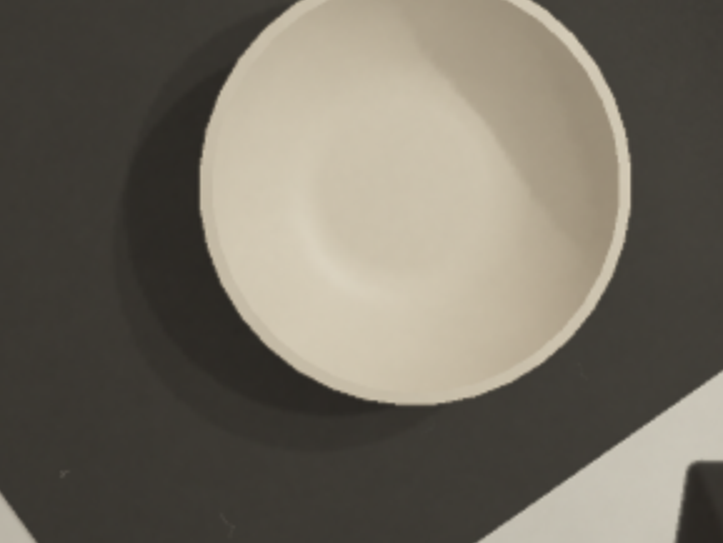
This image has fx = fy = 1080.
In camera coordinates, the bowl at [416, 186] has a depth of 12 inches.
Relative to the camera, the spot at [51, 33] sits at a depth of 11 inches.
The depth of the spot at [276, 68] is 11 inches.
